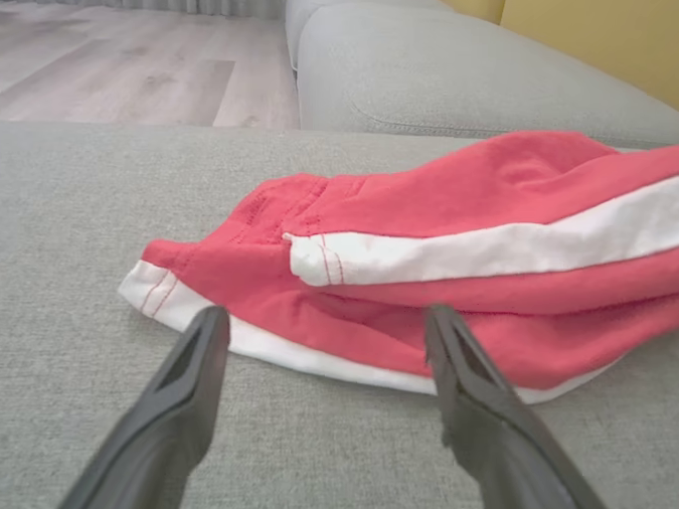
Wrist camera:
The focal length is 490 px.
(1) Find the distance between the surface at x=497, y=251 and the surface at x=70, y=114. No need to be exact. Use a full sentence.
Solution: The vector from the surface at x=497, y=251 to the surface at x=70, y=114 has a length of 63 inches.
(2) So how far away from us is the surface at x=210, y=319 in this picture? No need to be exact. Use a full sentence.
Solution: The surface at x=210, y=319 is at a depth of 4 inches.
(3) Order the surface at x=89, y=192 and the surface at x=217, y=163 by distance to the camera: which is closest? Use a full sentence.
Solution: Depth-wise, of the surface at x=89, y=192 and the surface at x=217, y=163, the nearer is the surface at x=89, y=192.
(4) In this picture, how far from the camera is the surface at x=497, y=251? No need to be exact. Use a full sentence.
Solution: Relative to the camera, the surface at x=497, y=251 sits at a depth of 8 inches.
